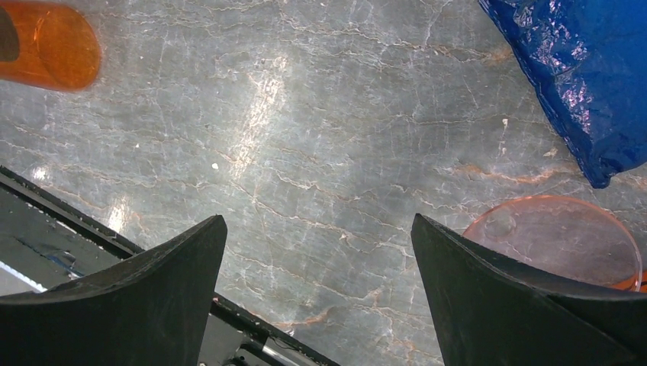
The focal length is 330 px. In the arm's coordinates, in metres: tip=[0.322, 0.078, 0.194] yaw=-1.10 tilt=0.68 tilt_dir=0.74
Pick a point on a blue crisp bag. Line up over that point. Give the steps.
Blue crisp bag: pixel (576, 40)
Where the gripper would land: (358, 159)
Offset right in the picture ≈ 0.154 m
Offset up in the picture ≈ 0.095 m
Picture right, in the arm's axes = (cos(yaw), sin(yaw)) = (cos(-1.10), sin(-1.10)) = (0.454, -0.891)
Picture up, in the arm's axes = (-sin(yaw), cos(yaw)) = (0.891, 0.454)
Move = offset right · picture right + offset up · picture up = 0.154 · (0.454, -0.891) + 0.095 · (0.891, 0.454) = (0.155, -0.094) m
Goal = tip + move = (0.322, 0.078) + (0.155, -0.094) = (0.477, -0.016) m
Distance to move = √(0.155² + (-0.094)²) = 0.181 m
Lined up to begin with (within 0.02 m)? 0.181 ≥ 0.02, so no
